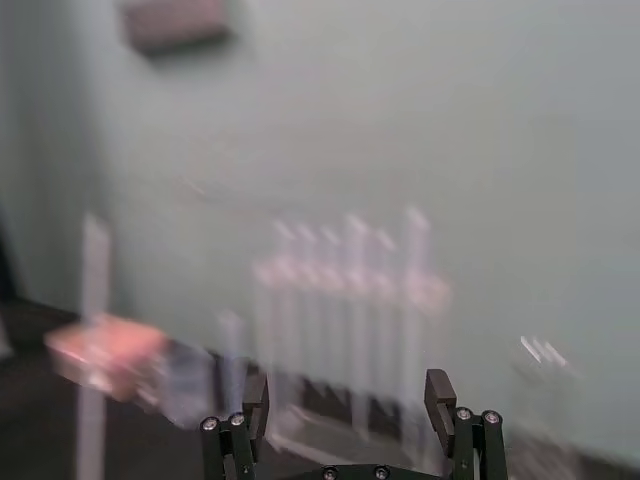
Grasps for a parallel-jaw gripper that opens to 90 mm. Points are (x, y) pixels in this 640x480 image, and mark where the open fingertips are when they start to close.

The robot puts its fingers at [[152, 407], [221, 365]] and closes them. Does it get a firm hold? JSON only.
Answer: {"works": true}

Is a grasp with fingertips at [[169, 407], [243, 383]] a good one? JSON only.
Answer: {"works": false, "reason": "slips"}

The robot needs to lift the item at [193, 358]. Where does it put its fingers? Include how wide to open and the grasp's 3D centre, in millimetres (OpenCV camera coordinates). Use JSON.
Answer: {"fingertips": [[151, 393], [223, 373]], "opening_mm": 78, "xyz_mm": [-151, 153, 438]}

